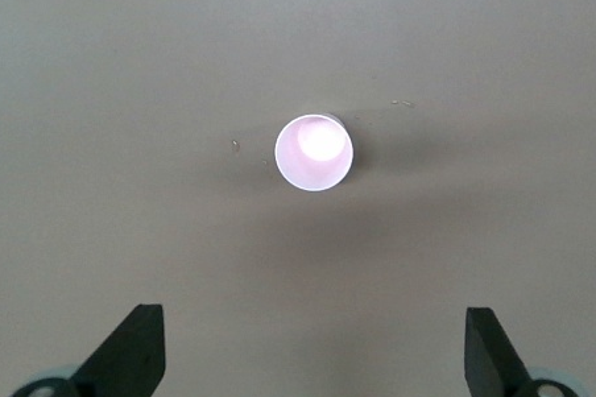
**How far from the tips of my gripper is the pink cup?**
412 mm

